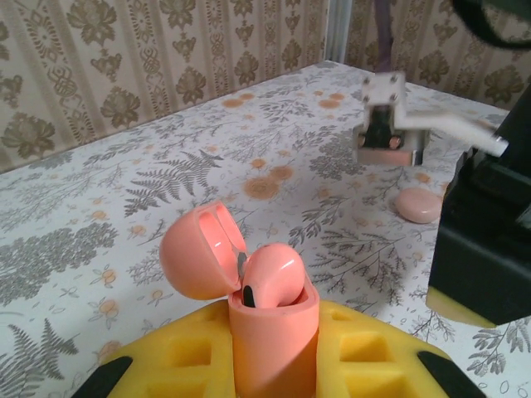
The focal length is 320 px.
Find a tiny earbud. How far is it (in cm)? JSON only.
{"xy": [274, 279], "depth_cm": 7.4}
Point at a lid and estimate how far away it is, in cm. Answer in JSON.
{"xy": [203, 246], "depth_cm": 6.5}
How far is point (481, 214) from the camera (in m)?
0.152
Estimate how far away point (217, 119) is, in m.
0.561
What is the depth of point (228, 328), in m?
0.072
